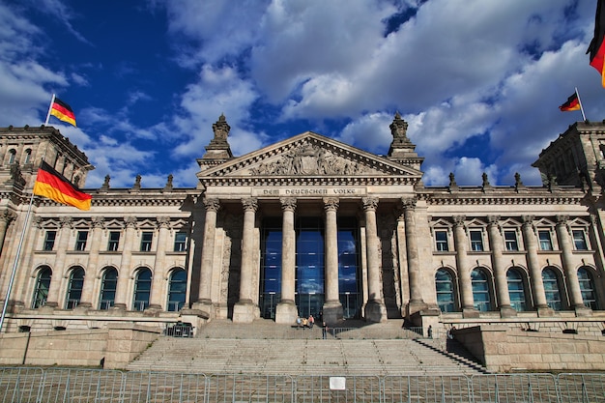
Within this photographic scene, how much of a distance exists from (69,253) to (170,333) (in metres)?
20.8

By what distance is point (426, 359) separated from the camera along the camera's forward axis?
2477 centimetres

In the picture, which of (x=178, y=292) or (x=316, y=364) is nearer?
(x=316, y=364)

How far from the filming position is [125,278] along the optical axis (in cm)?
4369

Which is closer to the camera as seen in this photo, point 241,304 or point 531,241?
point 241,304

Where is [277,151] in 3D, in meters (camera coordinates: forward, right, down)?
(41.56, -2.41, -4.91)

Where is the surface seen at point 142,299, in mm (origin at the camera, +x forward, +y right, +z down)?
(44312, -16668, 10172)

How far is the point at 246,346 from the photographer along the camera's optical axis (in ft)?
90.0

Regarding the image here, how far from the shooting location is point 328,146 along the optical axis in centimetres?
4166

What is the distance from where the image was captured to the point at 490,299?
141 feet

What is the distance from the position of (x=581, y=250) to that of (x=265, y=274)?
32700mm

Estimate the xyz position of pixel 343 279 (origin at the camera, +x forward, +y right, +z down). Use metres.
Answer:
(42.16, 4.07, 7.76)

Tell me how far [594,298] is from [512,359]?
87.4ft

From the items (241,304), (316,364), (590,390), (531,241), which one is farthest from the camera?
(531,241)

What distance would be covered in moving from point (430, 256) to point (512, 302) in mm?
10475

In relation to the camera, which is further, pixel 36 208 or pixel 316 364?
pixel 36 208

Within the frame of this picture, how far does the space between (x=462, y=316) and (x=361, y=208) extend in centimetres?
1372

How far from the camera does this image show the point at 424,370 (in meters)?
22.7

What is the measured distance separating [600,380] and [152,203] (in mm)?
41244

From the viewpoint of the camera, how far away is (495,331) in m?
23.5

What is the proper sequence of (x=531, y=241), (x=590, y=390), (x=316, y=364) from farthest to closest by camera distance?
(x=531, y=241) > (x=316, y=364) > (x=590, y=390)

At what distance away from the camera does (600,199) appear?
45.1 meters

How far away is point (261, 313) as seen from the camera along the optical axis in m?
41.7
